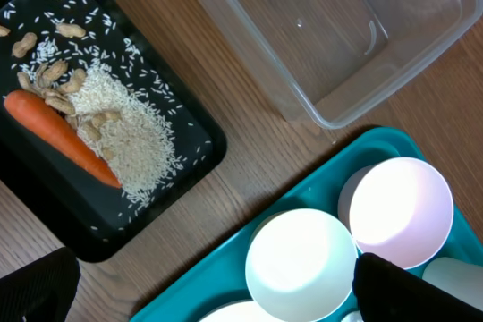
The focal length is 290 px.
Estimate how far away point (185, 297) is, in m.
0.328
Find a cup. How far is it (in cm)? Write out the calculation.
Position in the image: (396, 198)
Edge pixels: (344, 186), (450, 230)
Apparent span = sqrt((450 - 344)^2 + (230 - 186)^2) = 115 px
True span ≈ 11.9 cm
Distance from the camera = focal length * true span / apparent span = 290 * 11.9 / 115 = 30.0 cm
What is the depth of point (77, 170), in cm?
30.5
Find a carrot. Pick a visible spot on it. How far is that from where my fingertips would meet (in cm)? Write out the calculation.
Where the fingertips would meet: pixel (214, 264), depth ≈ 9.5 cm
Carrot: pixel (29, 108), depth ≈ 27.4 cm
Ahead = object depth - fingertip depth = 27.4 - 9.5 = 17.9 cm
Right of the fingertips ≈ -17.8 cm
Down from the fingertips ≈ -8.4 cm
Distance = sqrt(ahead^2 + right^2 + down^2) = sqrt(17.9^2 + (-17.8)^2 + (-8.4)^2) = 26.6 cm
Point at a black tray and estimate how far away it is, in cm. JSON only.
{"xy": [78, 206], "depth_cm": 30.9}
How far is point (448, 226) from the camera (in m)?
0.305
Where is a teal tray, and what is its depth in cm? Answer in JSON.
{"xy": [211, 285], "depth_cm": 33.0}
